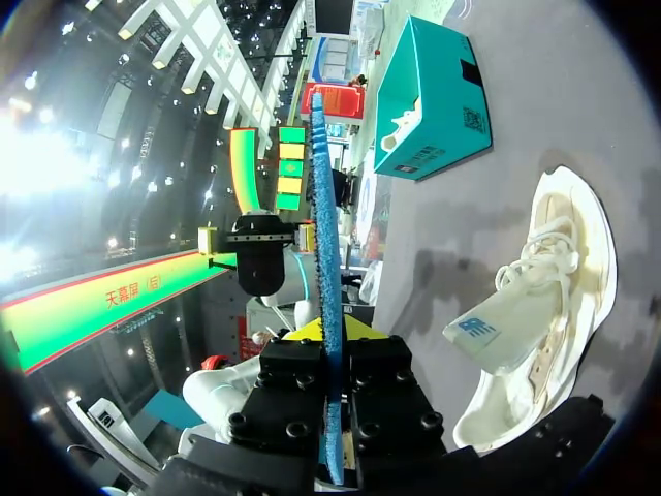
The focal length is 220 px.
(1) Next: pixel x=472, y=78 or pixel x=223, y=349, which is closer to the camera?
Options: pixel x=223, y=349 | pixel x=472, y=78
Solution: pixel x=472, y=78
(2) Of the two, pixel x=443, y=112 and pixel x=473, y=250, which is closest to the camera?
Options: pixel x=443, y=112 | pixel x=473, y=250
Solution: pixel x=443, y=112
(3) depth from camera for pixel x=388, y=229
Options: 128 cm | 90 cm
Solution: 90 cm
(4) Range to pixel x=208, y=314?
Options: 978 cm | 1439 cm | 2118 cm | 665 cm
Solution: 665 cm
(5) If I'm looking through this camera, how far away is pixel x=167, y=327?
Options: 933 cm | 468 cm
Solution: 468 cm
